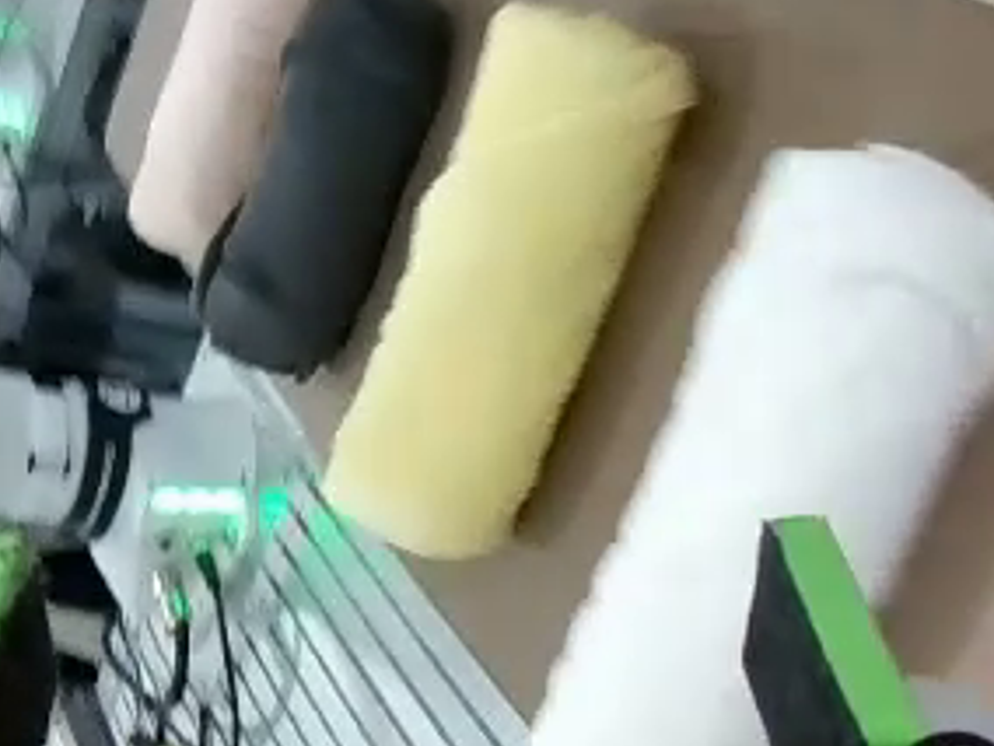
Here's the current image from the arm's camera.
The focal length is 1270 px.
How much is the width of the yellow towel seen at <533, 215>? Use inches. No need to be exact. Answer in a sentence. To fit around the yellow towel seen at <533, 215>, the fingers should spread 3 in.
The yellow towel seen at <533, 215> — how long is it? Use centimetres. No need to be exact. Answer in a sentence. A ruler laid along the yellow towel seen at <533, 215> would read about 21 cm.
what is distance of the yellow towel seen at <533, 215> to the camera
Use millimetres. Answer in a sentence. Measured from the camera, the yellow towel seen at <533, 215> is 445 mm away.
